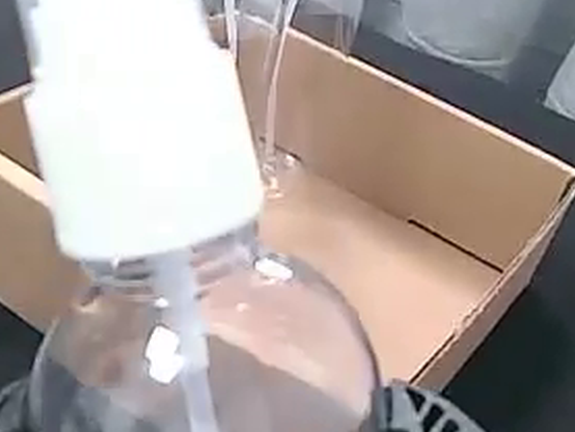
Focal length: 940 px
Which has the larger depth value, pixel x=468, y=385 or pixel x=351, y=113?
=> Pixel x=351, y=113
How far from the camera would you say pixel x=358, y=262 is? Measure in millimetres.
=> Approx. 330 mm
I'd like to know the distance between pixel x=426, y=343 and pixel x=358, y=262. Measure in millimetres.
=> Approx. 40 mm
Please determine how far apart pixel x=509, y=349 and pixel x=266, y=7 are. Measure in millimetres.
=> Approx. 137 mm
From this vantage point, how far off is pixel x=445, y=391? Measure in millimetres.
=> Approx. 291 mm
